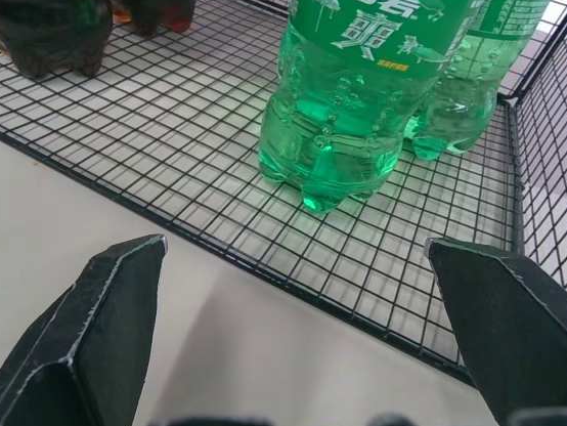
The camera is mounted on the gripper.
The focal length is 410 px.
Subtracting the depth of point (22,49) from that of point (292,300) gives -4.6 cm.
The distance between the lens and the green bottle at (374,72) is 13.8 cm.
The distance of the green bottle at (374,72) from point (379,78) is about 0.3 cm.
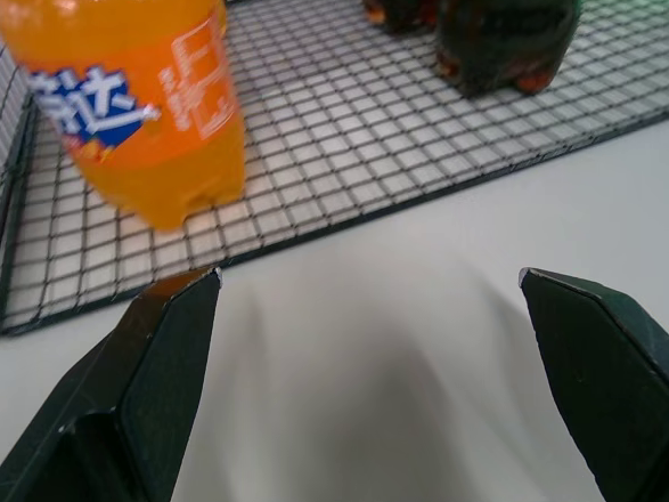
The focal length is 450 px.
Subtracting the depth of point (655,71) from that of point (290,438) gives -10.0 cm.
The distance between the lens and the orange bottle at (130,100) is 13.1 cm.
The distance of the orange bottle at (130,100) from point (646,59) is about 23.9 cm.
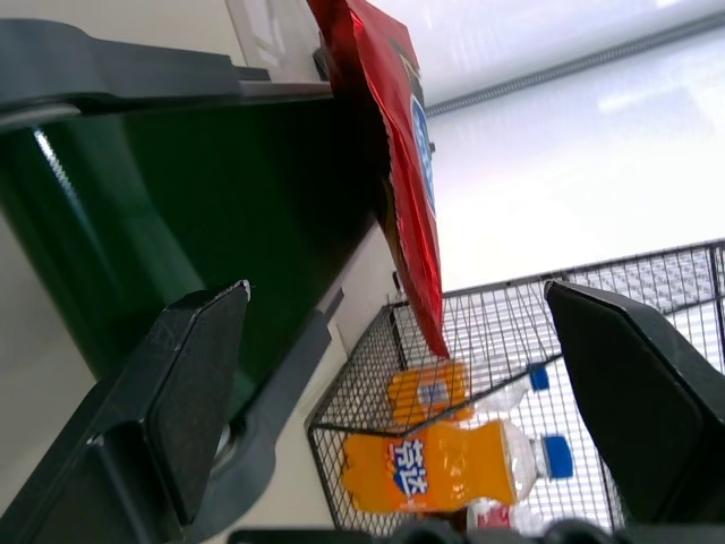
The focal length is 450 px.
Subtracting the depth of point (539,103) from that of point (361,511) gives -46.6 cm.
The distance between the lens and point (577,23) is 75.3 cm.
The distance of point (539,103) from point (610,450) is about 86.4 cm.
